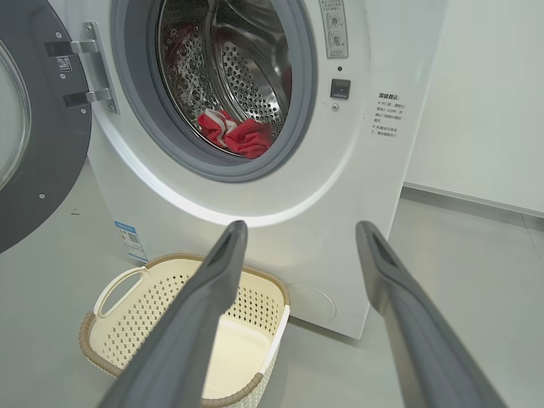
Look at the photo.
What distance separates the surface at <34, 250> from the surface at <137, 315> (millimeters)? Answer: A straight line from the surface at <34, 250> to the surface at <137, 315> would be 457 millimetres long.
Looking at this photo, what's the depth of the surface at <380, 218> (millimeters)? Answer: The distance between the lens and the surface at <380, 218> is 346 millimetres.
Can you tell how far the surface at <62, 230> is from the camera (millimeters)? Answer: The surface at <62, 230> is at a depth of 804 millimetres.
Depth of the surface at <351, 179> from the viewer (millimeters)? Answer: The distance from the camera to the surface at <351, 179> is 334 millimetres.
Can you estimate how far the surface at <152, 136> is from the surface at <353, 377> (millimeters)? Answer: distance from the surface at <353, 377> to the surface at <152, 136> is roughly 519 millimetres
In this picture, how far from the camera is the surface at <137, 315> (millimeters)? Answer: The range from the camera to the surface at <137, 315> is 485 millimetres.
